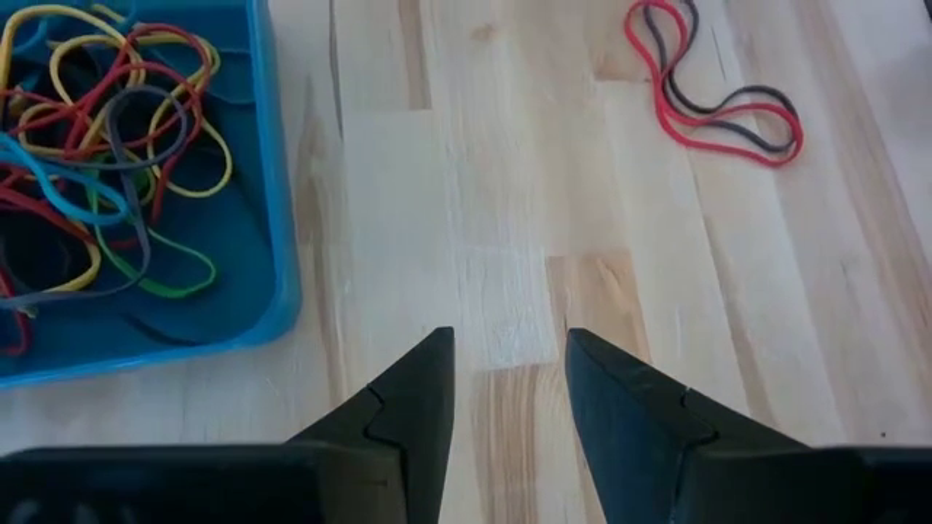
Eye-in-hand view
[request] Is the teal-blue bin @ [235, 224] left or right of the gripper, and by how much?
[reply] 4 inches to the left.
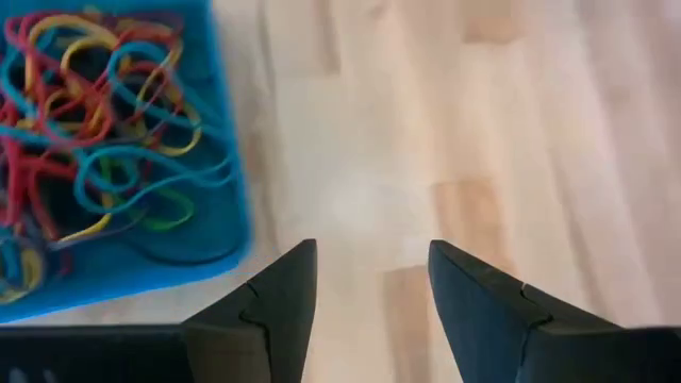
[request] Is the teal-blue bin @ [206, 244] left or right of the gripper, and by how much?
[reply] 4 inches to the left.
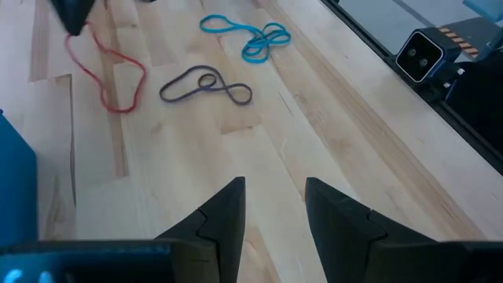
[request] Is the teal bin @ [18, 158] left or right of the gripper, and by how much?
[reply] 8 inches to the left.
